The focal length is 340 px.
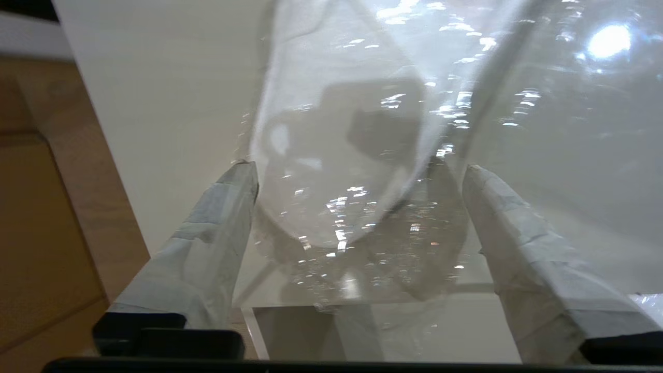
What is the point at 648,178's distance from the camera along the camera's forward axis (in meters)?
0.157

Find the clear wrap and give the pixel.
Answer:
(363, 129)

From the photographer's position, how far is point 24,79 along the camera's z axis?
129.0 cm

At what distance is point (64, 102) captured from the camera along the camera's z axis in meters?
1.252

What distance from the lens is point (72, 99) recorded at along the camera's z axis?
123.6 cm

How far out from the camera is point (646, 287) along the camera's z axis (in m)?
0.166

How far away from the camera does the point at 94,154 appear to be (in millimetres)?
1244

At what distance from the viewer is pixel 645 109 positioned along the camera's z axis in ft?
0.501
